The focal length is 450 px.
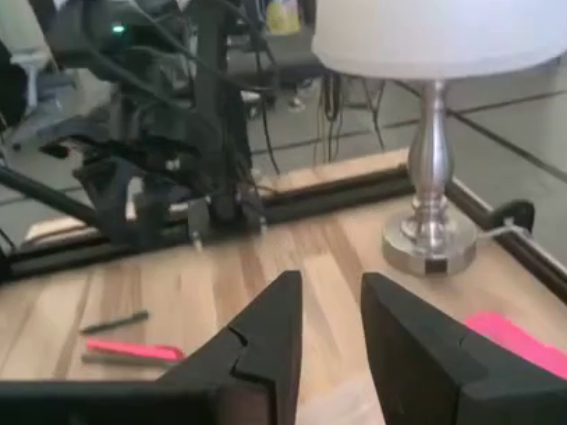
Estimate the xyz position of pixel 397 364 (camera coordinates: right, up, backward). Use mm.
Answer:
(20, -27, -80)

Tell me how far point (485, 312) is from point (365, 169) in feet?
1.43

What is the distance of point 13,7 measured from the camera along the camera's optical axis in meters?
3.90

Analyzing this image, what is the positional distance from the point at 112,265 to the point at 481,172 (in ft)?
7.94

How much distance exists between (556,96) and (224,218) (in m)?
3.65

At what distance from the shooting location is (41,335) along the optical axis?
1.939 ft

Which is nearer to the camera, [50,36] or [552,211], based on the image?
[50,36]

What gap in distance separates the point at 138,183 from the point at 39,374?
0.871 feet

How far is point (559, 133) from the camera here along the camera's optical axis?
9.616 feet

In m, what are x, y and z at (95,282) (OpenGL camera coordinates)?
(-0.279, -0.103, -0.675)

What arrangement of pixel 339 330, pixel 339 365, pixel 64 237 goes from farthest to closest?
pixel 64 237 > pixel 339 330 > pixel 339 365

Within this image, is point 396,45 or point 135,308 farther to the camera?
point 135,308

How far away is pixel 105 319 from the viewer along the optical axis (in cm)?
60.1

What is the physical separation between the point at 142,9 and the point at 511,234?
0.54m

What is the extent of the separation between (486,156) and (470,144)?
0.22 m

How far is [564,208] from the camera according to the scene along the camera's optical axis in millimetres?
2206

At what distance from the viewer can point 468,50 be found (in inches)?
15.27

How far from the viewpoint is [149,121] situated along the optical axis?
43.9 cm

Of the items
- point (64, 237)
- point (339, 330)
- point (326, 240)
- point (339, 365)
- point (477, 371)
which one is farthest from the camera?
point (64, 237)

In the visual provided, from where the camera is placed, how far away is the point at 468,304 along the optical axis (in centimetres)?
53.9

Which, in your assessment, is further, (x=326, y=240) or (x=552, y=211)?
(x=552, y=211)

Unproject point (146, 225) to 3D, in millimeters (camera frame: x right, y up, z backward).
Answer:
(-140, -13, -466)

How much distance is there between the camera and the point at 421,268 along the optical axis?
0.59 metres
